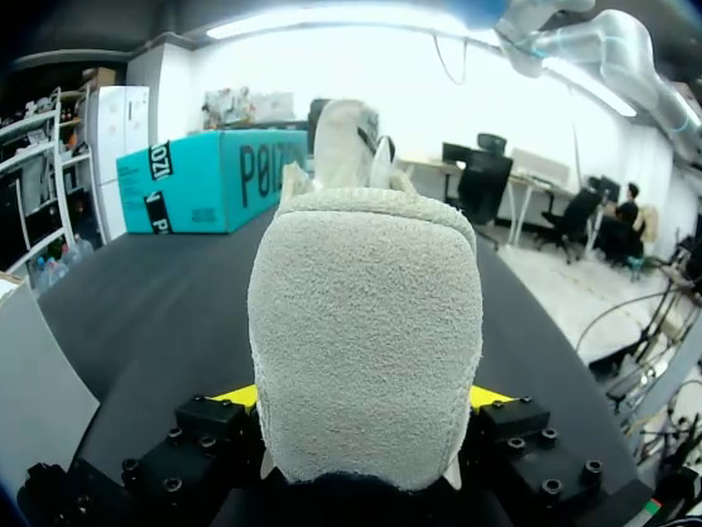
Question: Could you estimate how far the surface at (183,130) is from the camera, in meters?
Answer: 2.75 m.

Question: How far into the scene is the surface at (443,480), counting from the camera, in meters?
Answer: 0.06 m.

Question: Which one is more in the foreground, the surface at (356,305) or the surface at (325,77)?
Answer: The surface at (356,305).

